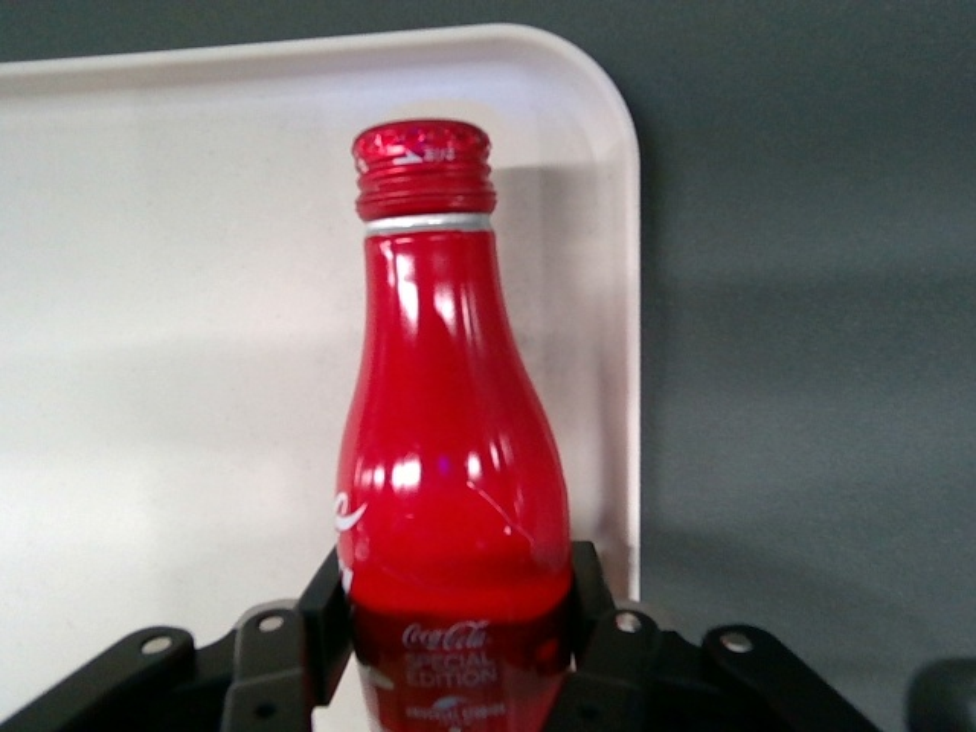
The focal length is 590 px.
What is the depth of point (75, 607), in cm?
18.8
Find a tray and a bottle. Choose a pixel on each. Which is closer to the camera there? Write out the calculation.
Tray: at (180, 229), depth ≈ 16.8 cm
Bottle: at (452, 514), depth ≈ 10.6 cm
Compare the depths: 10.6 < 16.8
Closer: bottle
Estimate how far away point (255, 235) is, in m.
0.17
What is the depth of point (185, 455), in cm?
17.7
